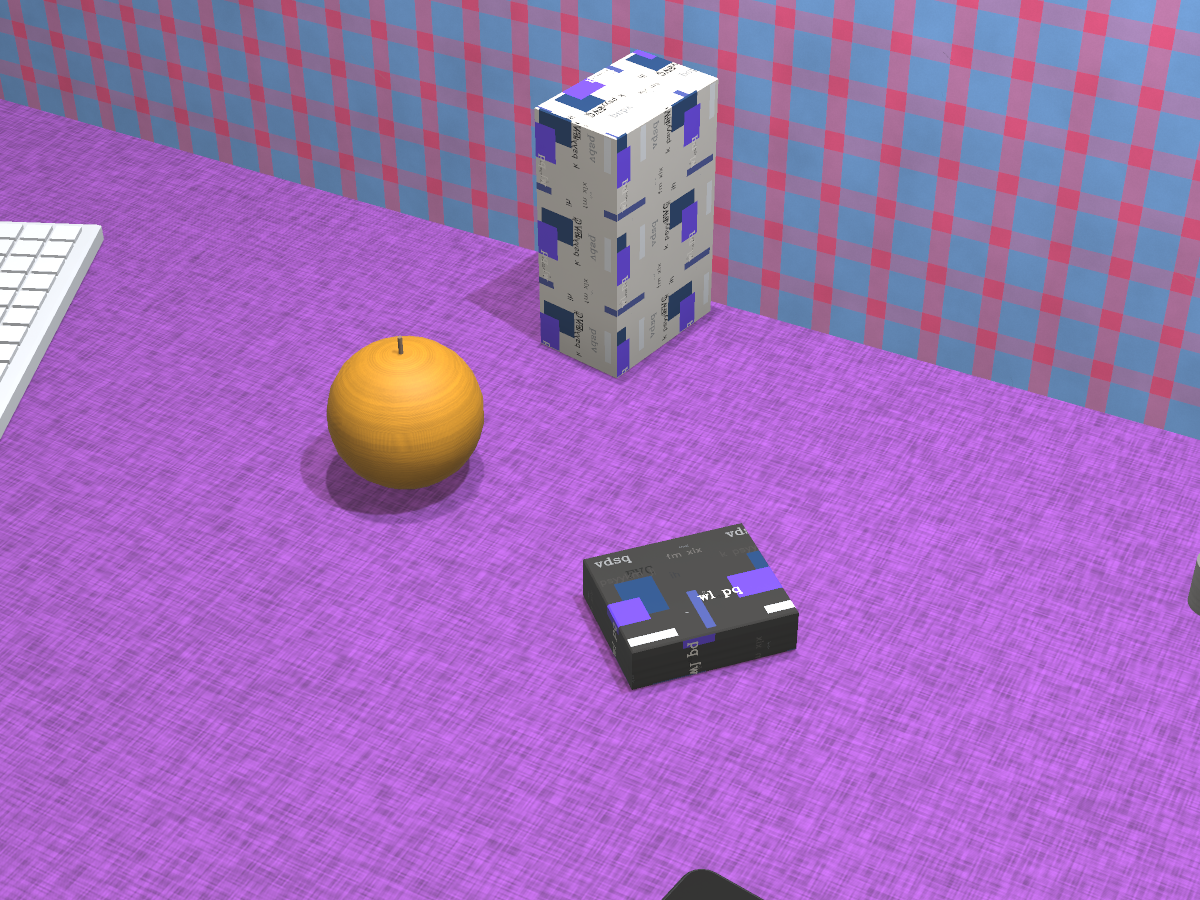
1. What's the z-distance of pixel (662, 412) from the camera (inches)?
45 in
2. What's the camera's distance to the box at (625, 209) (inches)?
43 in
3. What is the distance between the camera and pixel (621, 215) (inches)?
43 in
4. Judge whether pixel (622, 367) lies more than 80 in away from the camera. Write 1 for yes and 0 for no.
0
